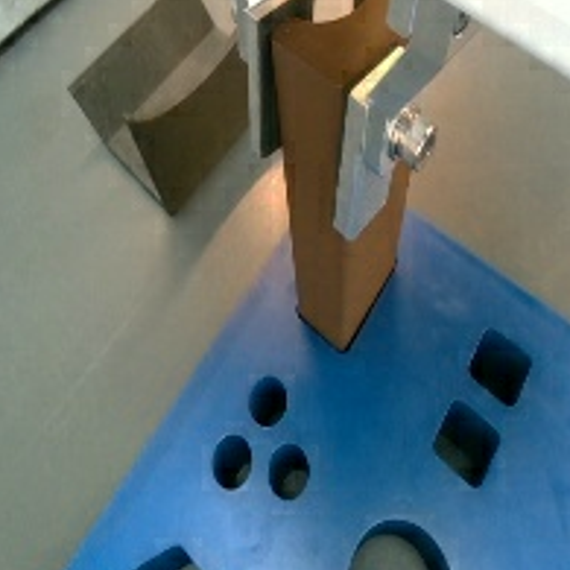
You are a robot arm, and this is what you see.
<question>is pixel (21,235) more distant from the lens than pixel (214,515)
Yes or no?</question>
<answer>Yes</answer>
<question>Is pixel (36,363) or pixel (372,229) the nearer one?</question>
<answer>pixel (372,229)</answer>
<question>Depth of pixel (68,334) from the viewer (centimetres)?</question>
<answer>30.1</answer>
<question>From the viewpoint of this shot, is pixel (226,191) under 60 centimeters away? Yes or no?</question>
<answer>Yes</answer>
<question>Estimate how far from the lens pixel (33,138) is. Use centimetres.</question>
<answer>36.7</answer>
